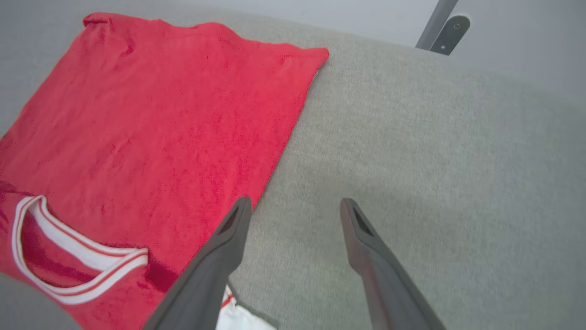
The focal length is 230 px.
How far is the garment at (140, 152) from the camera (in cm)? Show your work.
Actual span ≈ 35.0 cm
Opposite edges: (45, 293), (226, 27)
Span in the image = √((226 − 45)² + (293 − 27)²) = 322 px
Depth = focal length × actual span ÷ span in the image = 230 × 35.0 ÷ 322 = 25.0 cm
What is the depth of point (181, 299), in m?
0.060
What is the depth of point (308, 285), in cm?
19.9
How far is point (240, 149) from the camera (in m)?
0.237
